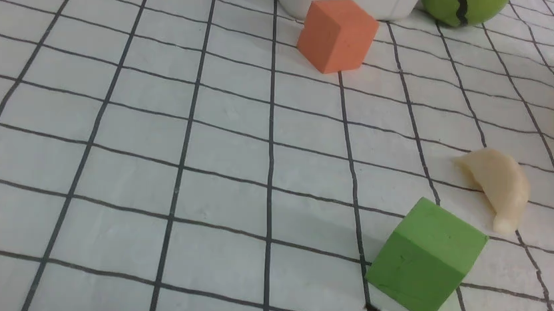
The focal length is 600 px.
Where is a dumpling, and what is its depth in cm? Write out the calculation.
Location: (498, 185)
Edges: (479, 149), (520, 221)
Span in the image = √((520 - 479)² + (221 - 149)²) = 83 px
True span ≈ 5.1 cm
Depth = focal length · true span / span in the image = 600 · 5.1 / 83 = 36.9 cm
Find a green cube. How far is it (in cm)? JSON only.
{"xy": [426, 257], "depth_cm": 26.5}
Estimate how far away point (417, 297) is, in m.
0.28
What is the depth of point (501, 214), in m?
0.35
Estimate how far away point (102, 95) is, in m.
0.35
